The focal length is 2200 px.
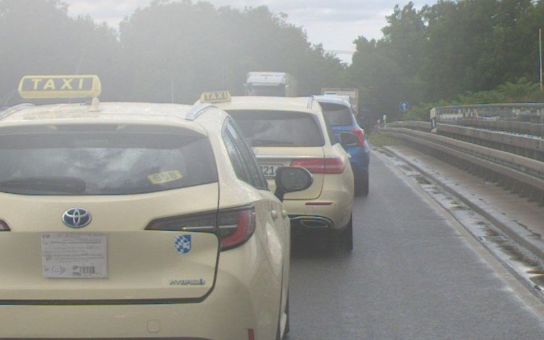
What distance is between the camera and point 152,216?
9620 mm

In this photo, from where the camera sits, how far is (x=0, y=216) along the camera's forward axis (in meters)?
9.66

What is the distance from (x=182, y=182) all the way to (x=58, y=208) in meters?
1.11

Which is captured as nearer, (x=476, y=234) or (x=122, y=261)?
(x=122, y=261)

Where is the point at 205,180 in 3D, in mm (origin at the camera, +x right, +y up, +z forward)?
(-301, -49, 9950)

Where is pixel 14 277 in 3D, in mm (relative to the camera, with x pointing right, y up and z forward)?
(-1121, -464, 9641)

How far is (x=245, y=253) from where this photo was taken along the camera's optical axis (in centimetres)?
973

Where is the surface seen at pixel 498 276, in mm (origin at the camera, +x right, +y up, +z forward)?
(1878, -870, 18214)

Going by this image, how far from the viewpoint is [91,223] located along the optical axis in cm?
957

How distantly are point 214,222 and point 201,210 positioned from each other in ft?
0.25

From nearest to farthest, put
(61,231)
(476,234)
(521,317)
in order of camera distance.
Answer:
1. (61,231)
2. (521,317)
3. (476,234)

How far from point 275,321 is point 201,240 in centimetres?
52

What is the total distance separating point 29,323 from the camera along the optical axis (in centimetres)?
954

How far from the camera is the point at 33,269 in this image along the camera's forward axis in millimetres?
9679

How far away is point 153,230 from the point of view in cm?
963

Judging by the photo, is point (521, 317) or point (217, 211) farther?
point (521, 317)

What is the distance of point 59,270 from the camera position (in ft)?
31.5

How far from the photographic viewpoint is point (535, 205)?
27296 mm

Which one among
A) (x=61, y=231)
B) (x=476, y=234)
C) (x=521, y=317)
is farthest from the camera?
(x=476, y=234)

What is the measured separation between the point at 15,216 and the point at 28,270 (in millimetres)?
316

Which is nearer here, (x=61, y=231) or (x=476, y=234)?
(x=61, y=231)

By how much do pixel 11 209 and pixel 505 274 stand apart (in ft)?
30.2

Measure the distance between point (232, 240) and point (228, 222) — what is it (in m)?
0.12
